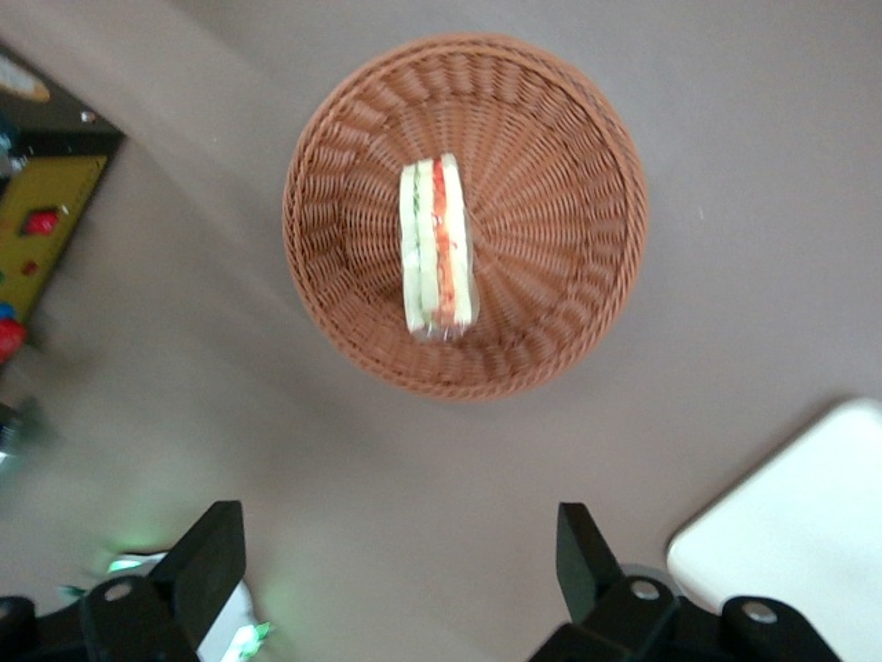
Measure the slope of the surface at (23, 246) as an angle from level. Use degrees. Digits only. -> 89
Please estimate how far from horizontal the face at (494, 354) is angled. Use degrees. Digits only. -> 46
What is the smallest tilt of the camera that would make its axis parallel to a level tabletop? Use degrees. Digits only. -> 71
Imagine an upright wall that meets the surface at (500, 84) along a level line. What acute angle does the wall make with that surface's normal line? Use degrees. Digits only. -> 60
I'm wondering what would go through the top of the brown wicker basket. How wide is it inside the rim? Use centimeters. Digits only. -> 27.5
